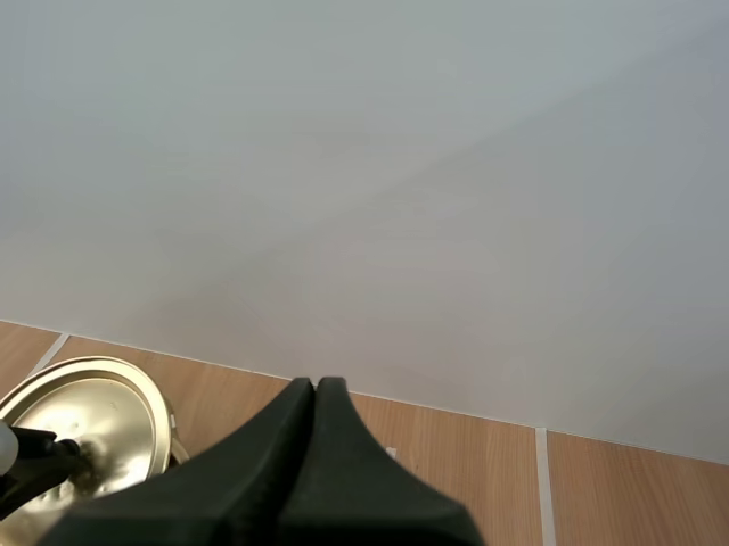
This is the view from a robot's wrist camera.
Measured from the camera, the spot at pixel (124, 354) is 568 mm away.
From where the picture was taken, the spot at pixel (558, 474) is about 467 mm away.
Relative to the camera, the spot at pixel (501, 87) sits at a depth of 256 mm.
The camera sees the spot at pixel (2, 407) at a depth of 381 mm.
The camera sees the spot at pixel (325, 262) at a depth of 389 mm.
